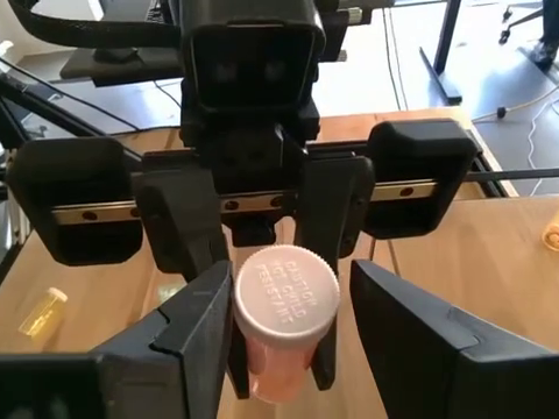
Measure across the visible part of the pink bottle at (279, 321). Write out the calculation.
Actual span ~ 2.2 cm
Opposite edges: (234, 300), (318, 340)
Apparent span = sqrt((318 - 234)**2 + (340 - 300)**2) = 93 px
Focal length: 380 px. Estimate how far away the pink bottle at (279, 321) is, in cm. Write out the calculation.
Distance from the camera = focal length * actual span / apparent span = 380 * 2.2 / 93 = 9.0 cm
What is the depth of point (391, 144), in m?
0.159
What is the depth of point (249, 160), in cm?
15.1
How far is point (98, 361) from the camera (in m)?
0.035
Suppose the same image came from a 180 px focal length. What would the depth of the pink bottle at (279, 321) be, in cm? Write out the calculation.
Distance from the camera = focal length * actual span / apparent span = 180 * 2.2 / 93 = 4.3 cm
